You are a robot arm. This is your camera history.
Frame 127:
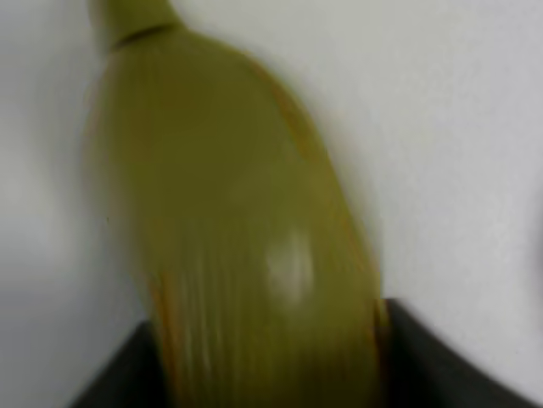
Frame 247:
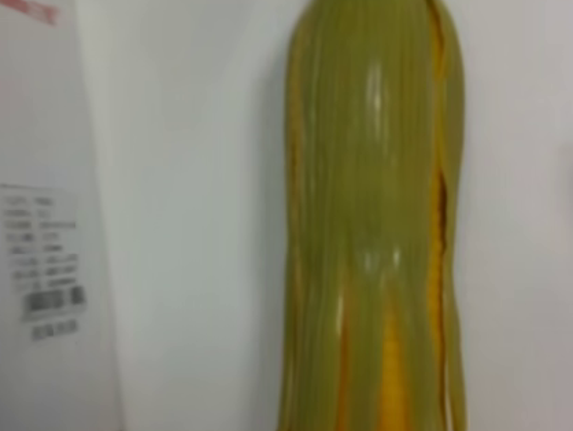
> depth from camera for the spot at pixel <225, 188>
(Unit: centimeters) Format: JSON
{"estimate_cm": 23.8}
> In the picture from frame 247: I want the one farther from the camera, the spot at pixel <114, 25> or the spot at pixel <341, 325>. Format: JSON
{"estimate": "spot at pixel <114, 25>"}
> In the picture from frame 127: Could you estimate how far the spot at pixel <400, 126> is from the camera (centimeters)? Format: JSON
{"estimate_cm": 11.6}
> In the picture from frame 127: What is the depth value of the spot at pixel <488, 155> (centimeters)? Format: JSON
{"estimate_cm": 11.8}
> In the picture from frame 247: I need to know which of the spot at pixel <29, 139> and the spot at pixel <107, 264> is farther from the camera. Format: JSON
{"estimate": "spot at pixel <107, 264>"}
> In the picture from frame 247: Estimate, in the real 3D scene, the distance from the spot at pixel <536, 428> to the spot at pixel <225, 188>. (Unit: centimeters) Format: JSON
{"estimate_cm": 10.4}
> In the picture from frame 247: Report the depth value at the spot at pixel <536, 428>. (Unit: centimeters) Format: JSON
{"estimate_cm": 21.7}
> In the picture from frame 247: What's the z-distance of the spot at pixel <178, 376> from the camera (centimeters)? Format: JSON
{"estimate_cm": 23.9}
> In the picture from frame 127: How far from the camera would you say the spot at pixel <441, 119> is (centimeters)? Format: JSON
{"estimate_cm": 11.7}
